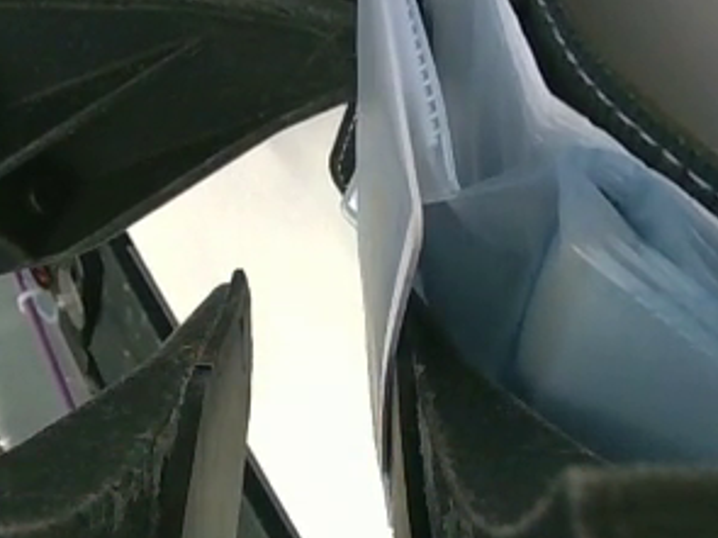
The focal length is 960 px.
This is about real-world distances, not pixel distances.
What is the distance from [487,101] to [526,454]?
4.8 cm

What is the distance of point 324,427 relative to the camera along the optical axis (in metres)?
0.260

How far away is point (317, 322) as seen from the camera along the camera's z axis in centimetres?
24.3

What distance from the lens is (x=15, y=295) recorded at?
0.585 m

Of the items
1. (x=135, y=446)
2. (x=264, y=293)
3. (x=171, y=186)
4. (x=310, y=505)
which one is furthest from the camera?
(x=310, y=505)

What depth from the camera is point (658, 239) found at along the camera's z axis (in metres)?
0.093

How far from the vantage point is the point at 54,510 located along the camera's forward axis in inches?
2.62

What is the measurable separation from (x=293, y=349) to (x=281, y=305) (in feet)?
0.041

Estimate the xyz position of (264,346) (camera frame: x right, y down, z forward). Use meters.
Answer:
(-0.027, 0.022, 0.279)

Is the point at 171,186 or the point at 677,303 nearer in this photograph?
the point at 677,303

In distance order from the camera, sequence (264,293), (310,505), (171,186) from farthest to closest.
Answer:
(310,505) → (264,293) → (171,186)

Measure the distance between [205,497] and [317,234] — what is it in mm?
128

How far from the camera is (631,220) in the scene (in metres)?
0.095

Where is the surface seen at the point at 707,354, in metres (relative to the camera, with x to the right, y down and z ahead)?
(0.032, 0.008, 0.088)

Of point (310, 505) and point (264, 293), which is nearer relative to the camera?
point (264, 293)

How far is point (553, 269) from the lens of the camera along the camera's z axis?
0.334 ft

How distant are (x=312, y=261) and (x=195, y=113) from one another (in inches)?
3.07

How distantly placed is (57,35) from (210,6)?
24 mm

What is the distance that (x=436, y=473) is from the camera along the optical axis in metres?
0.079

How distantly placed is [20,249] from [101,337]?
288mm

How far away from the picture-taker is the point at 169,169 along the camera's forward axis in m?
0.168

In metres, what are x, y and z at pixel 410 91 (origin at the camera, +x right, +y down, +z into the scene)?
(0.007, -0.023, 0.123)
